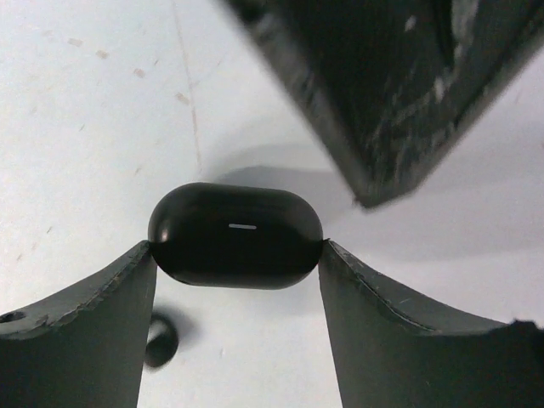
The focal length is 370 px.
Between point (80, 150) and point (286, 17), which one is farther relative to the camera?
point (80, 150)

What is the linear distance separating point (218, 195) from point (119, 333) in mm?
57

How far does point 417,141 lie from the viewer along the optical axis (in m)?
0.067

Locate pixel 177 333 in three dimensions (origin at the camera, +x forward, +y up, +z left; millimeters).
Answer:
(169, -61, 45)

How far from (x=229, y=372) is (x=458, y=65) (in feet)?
0.564

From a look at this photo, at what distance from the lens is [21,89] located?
0.443ft

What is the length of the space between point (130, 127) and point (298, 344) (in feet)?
0.427

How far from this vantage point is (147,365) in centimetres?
15.9

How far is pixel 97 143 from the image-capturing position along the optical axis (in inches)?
5.70

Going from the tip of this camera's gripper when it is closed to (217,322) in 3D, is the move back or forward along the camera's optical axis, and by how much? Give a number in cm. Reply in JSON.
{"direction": "forward", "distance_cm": 2.5}

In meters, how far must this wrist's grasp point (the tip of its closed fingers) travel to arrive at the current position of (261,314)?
0.046

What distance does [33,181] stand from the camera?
144 millimetres

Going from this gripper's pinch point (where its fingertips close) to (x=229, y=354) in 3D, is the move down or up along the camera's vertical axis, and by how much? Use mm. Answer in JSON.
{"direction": "down", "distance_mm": 57}

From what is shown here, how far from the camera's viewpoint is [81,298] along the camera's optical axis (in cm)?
8.2

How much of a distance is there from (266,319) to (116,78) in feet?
0.416

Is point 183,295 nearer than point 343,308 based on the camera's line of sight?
No

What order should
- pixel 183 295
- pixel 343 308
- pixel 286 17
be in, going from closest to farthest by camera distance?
1. pixel 286 17
2. pixel 343 308
3. pixel 183 295

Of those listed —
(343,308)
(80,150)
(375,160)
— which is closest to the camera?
(375,160)

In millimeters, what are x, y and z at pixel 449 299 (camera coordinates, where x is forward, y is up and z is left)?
(191, -48, -88)

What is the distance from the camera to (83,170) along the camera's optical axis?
147mm

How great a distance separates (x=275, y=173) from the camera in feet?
0.526

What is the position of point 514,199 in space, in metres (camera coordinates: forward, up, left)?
(0.182, 0.002, -0.114)

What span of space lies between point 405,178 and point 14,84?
14.7 centimetres

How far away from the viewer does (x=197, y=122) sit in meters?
0.149

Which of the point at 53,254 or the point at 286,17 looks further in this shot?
the point at 53,254

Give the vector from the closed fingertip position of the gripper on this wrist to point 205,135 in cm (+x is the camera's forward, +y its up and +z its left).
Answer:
(0.2, 4.6, 1.4)

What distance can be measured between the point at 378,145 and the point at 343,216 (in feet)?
0.349
